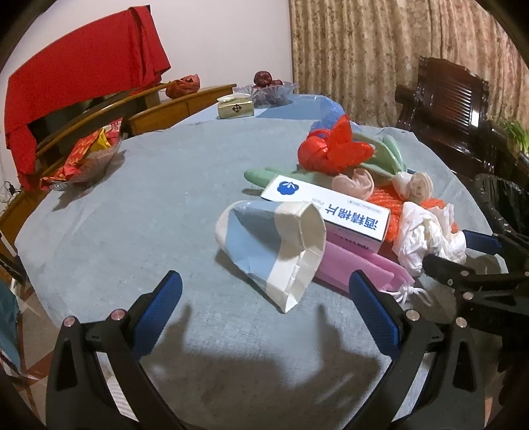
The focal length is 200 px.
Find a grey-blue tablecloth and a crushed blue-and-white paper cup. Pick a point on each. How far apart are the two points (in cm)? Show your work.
Grey-blue tablecloth: pixel (149, 205), depth ≈ 27.3 cm
Crushed blue-and-white paper cup: pixel (274, 245), depth ≈ 14.4 cm
Gap in the image plane ≈ 18.8 cm
Depth gap = 27.3 - 14.4 = 12.9 cm
Total distance = √(gap in the image plane² + depth gap²) = √(18.8² + 12.9²) = 22.8 cm
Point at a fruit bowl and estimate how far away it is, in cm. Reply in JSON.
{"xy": [265, 91], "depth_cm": 66.0}
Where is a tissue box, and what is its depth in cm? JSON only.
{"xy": [235, 107], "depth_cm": 58.3}
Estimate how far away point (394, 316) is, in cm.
6.4
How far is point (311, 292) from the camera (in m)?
0.155
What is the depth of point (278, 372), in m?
0.108
